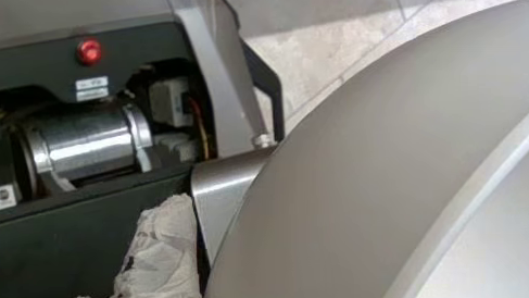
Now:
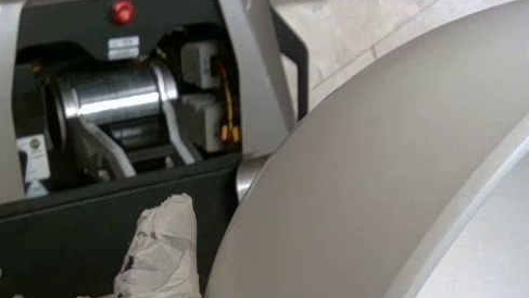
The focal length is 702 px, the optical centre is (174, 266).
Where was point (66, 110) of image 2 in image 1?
[35, 157]
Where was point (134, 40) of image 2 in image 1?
[102, 81]
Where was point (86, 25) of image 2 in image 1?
[51, 67]
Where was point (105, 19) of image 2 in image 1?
[71, 59]
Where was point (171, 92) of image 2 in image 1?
[143, 133]
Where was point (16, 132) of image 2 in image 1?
out of view
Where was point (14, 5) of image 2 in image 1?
out of view
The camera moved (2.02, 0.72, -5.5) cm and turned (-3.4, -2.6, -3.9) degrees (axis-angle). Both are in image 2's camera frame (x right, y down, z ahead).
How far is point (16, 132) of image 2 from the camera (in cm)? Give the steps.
Match in image 1: out of view, so can't triangulate
Estimated depth ≈ 92.1 cm
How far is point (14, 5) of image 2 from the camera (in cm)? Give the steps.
Match in image 1: out of view, so can't triangulate
Estimated depth ≈ 83.0 cm
